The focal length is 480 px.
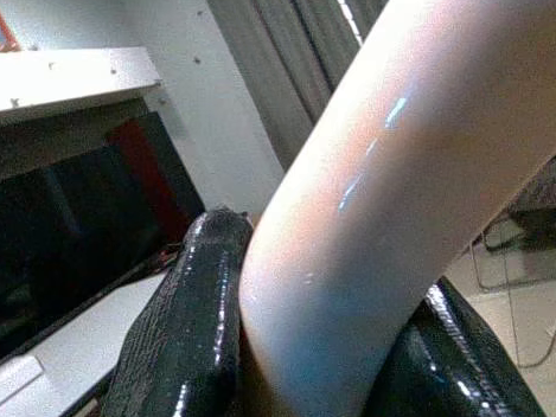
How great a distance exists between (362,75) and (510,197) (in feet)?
0.08

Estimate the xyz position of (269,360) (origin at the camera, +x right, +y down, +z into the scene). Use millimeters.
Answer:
(-1, 20, 64)

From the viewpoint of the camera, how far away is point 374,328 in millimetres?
63

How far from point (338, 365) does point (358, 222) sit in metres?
0.02

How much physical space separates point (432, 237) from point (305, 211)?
0.02m

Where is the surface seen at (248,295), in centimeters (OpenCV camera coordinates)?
(-0.4, 1.2, 6.6)

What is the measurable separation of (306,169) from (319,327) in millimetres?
20

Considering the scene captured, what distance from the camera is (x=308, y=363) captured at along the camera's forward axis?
6.3 centimetres

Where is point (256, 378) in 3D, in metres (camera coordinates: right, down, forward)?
(-0.003, 0.023, 0.065)

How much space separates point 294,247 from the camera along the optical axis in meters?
0.06

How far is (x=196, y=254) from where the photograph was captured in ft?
0.24

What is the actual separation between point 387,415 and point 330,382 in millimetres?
10

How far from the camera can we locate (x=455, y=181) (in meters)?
0.06

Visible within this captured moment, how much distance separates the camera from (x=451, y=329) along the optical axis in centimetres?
6.3

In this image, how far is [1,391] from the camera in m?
1.04

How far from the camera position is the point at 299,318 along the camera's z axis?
62 mm

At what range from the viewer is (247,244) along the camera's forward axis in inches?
3.10
